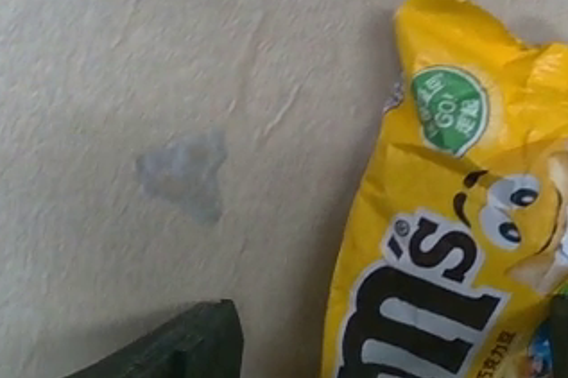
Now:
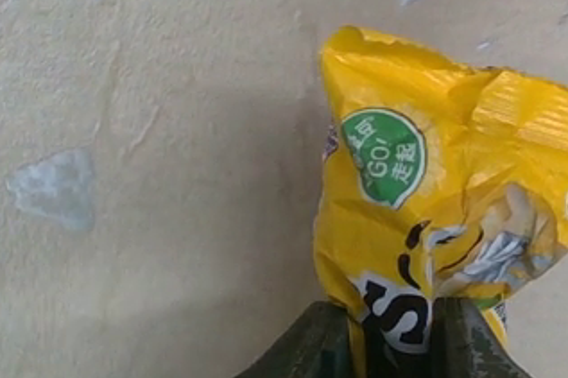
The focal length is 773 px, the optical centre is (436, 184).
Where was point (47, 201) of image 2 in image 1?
[172, 186]
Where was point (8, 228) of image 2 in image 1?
[129, 215]
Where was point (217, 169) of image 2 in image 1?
[356, 159]
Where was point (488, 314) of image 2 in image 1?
moved
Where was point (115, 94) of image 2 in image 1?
[255, 69]
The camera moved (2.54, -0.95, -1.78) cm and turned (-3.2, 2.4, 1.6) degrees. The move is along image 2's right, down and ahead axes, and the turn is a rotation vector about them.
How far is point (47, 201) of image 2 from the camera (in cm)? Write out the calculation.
Same point in image 1: (172, 186)
Lens distortion: small
Corrected for the turn = (172, 186) rotated by (3.2, -2.4, -1.6) degrees = (135, 150)
Parallax in x = 135 - 47 = 88 px
Pixels from centre = 135 - 436 = -301 px
Depth = (focal length * move right - pixels from centre * move ahead) / parallax = (773 * 2.54 - (-301) * (-1.78)) / 88 = (1963.42 - 535.78) / 88 = 1427.64 / 88 = 16.2 cm
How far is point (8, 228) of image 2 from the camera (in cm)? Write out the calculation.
Same point in image 1: (129, 215)
Lens distortion: small
Corrected for the turn = (129, 215) rotated by (3.2, -2.4, -1.6) degrees = (92, 181)
Parallax in x = 92 - 8 = 84 px
Pixels from centre = 92 - 436 = -344 px
Depth = (focal length * move right - pixels from centre * move ahead) / parallax = (773 * 2.54 - (-344) * (-1.78)) / 84 = (1963.42 - 612.32) / 84 = 1351.1 / 84 = 16.1 cm
